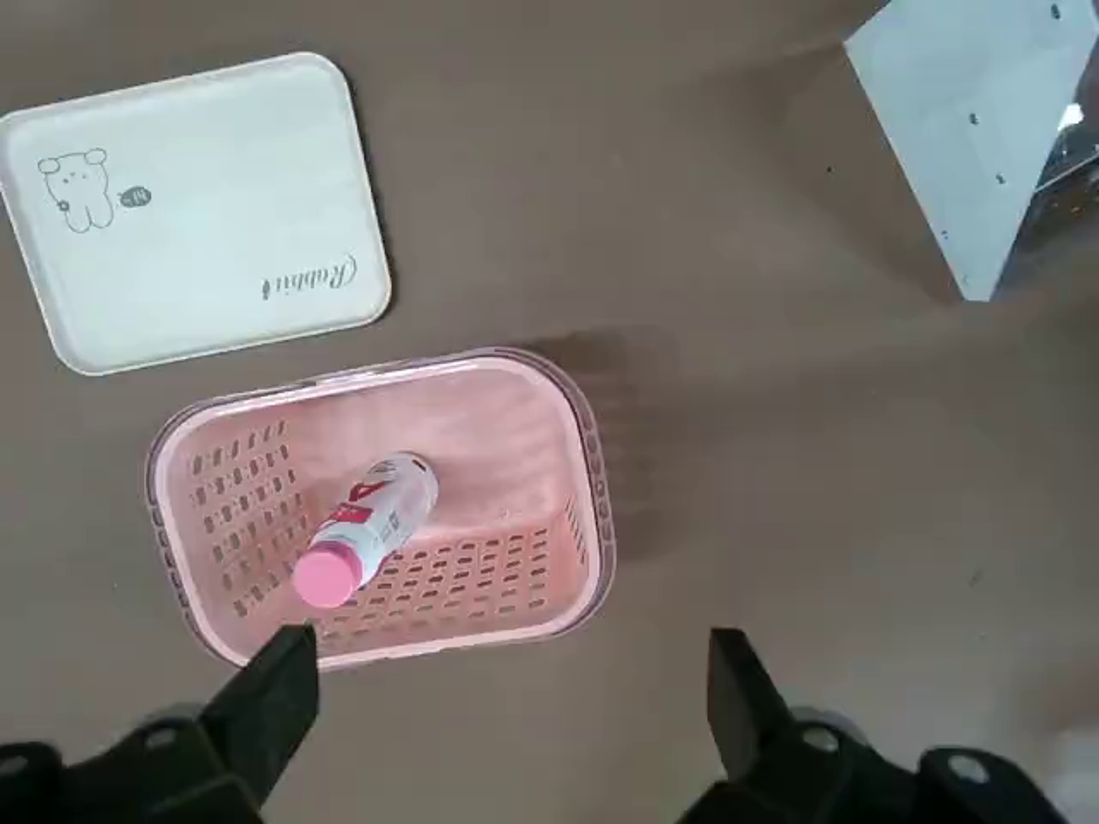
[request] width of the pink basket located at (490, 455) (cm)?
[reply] Roughly 19.8 centimetres.
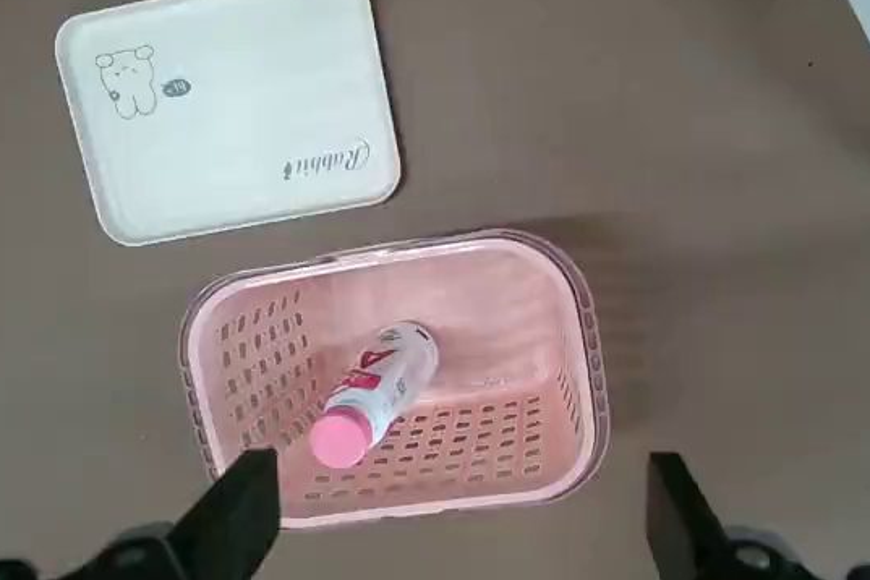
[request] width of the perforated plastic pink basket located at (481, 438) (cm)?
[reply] Roughly 20.0 centimetres.
